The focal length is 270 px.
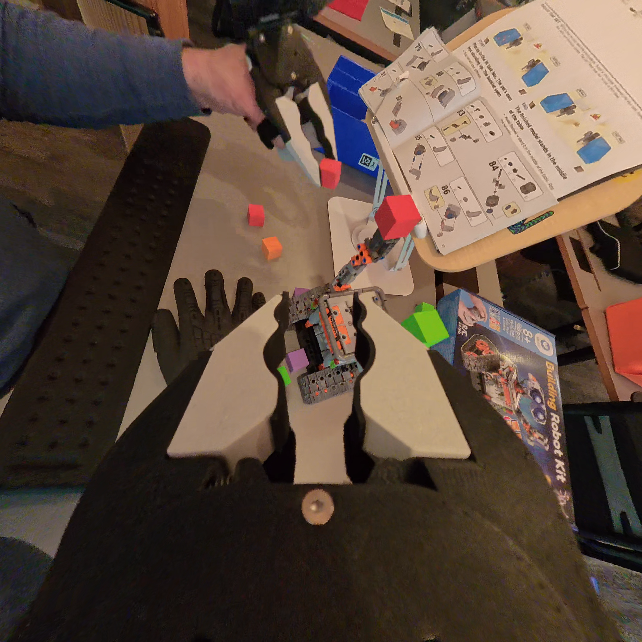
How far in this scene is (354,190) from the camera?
60.4 cm

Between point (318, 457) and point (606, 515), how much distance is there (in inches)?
53.04

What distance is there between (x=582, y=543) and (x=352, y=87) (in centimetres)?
205.1

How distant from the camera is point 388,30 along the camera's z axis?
1664 mm

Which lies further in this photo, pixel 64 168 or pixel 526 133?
pixel 64 168

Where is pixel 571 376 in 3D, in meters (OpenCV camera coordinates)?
(2.007, 0.440, 2.154)

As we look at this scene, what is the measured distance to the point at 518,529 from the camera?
0.165 ft

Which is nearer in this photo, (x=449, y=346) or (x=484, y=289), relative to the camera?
(x=449, y=346)

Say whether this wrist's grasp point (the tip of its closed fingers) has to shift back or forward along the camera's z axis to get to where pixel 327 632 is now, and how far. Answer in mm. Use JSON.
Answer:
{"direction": "back", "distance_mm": 116}

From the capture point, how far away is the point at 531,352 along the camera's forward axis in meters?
0.49

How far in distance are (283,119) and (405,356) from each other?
0.33 metres

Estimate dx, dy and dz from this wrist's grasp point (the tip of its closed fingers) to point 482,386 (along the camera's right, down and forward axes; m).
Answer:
(0.253, 0.117, 0.271)

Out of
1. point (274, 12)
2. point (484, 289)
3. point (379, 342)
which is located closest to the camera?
point (379, 342)

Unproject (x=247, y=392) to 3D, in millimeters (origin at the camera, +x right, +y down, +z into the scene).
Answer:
(-21, 20, 77)

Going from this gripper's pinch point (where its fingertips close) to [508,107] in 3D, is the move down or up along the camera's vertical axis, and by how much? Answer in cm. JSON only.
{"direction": "up", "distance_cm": 25.4}

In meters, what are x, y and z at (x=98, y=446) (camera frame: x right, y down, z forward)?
(-0.239, 0.135, 0.289)

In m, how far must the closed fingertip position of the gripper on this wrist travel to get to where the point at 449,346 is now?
0.37

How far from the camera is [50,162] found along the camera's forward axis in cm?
152.4

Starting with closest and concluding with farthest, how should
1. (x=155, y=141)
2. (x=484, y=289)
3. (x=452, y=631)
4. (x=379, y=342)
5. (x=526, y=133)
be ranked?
1. (x=452, y=631)
2. (x=379, y=342)
3. (x=526, y=133)
4. (x=155, y=141)
5. (x=484, y=289)

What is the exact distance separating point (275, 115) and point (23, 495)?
47.4 cm

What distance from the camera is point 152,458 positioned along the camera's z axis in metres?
0.06

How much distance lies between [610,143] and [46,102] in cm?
63.9

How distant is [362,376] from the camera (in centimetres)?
8.8

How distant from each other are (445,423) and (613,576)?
2718mm

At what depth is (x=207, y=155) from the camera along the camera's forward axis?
20.13 inches

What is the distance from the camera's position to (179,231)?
1.398 ft

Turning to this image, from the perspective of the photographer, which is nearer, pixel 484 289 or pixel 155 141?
pixel 155 141
